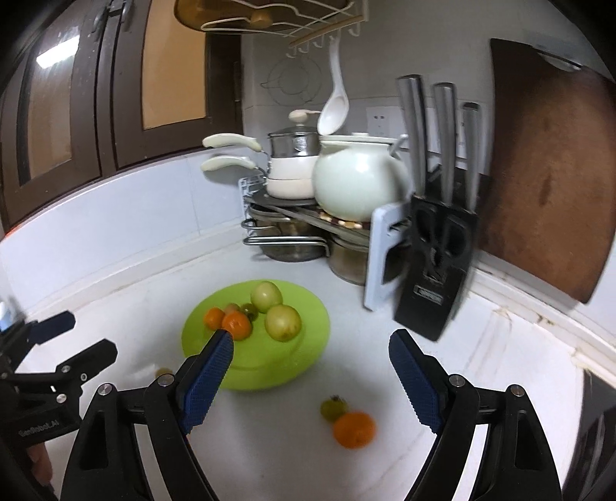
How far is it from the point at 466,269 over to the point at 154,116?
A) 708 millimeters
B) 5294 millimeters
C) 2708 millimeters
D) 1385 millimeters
A
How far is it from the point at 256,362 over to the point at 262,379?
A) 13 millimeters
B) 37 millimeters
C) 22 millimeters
B
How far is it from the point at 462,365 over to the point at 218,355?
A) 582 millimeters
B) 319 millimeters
B
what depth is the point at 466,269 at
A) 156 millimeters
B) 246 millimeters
B
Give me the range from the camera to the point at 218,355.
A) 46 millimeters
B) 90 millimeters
B
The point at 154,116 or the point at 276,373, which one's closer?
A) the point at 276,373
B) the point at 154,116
A
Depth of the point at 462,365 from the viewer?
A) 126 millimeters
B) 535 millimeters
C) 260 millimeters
C
